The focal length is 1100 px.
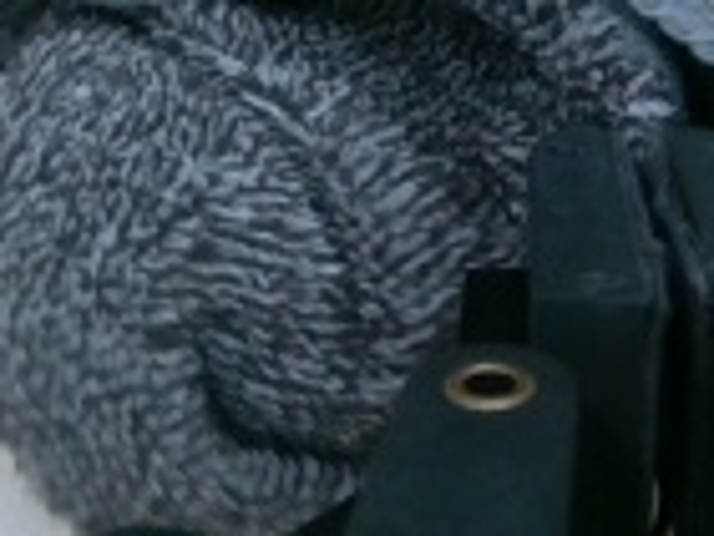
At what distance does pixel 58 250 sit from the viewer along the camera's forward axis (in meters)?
0.098

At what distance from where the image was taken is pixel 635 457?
3.04 inches

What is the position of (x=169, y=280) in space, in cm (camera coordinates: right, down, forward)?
(-1.5, 0.1, 9.7)

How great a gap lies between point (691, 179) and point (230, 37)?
0.043 metres

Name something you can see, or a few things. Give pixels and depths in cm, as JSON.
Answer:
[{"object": "cloth", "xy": [225, 113], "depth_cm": 9.8}]

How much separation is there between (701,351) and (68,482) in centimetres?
5.8

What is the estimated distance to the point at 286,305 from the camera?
3.81 inches

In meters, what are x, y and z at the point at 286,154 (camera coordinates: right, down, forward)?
(-0.006, -0.010, 0.097)

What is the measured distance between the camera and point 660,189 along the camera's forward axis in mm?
92

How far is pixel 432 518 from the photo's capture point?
6.1cm

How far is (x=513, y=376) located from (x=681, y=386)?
0.049 feet

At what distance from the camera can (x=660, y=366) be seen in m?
0.080

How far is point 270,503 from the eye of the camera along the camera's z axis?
0.338ft

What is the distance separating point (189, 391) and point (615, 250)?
4.0 cm

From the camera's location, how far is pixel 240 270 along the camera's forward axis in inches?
3.80
